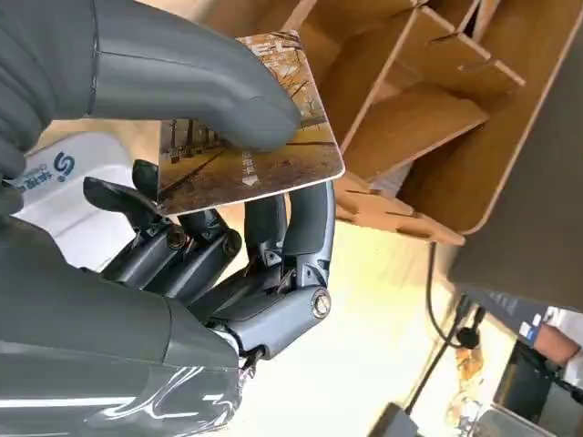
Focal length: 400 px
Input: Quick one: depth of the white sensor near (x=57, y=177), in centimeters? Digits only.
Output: 20.0
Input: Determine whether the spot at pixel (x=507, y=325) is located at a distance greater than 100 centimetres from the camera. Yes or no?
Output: No.
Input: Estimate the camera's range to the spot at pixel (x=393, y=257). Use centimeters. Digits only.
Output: 38.4
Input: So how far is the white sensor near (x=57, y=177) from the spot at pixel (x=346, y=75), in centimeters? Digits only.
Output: 17.7
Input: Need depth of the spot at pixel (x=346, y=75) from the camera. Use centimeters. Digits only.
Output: 25.0
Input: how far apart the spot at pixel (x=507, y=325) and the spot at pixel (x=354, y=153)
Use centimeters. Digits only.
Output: 40.5
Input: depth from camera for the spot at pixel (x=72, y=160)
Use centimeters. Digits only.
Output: 20.2
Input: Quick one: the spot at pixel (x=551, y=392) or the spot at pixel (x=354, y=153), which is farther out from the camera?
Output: spot at pixel (x=551, y=392)
